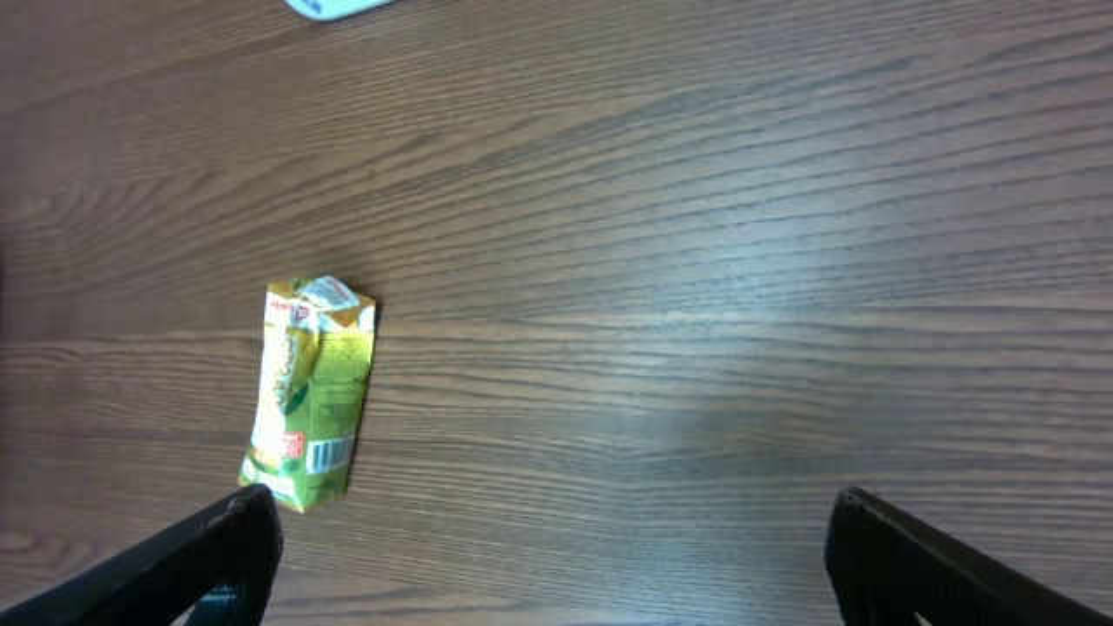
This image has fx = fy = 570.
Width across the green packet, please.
about 6.1 centimeters

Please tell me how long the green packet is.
about 13.8 centimeters

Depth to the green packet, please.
about 33.4 centimeters

